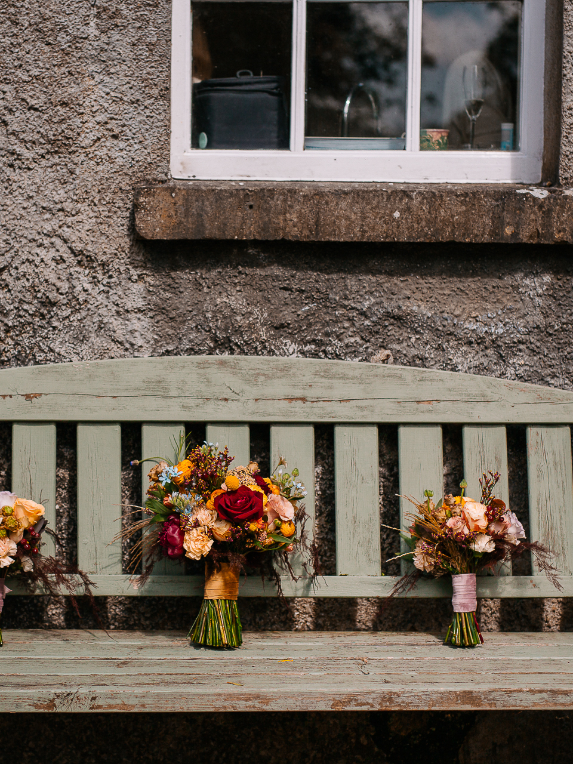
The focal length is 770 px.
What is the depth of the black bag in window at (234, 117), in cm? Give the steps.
Edge pixels: (192, 112), (286, 112)
Actual span ≈ 29.0 cm
Span in the image = 286 − 192 = 94 px
Depth = focal length × actual span / span in the image = 770 × 29.0 / 94 = 237.6 cm
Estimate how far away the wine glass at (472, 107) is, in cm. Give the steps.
Edge pixels: (466, 65), (474, 148)
Actual span ≈ 25.5 cm
Span in the image = √((474 − 466)² + (148 − 65)²) = 83 px
Depth = focal length × actual span / span in the image = 770 × 25.5 / 83 = 236.6 cm
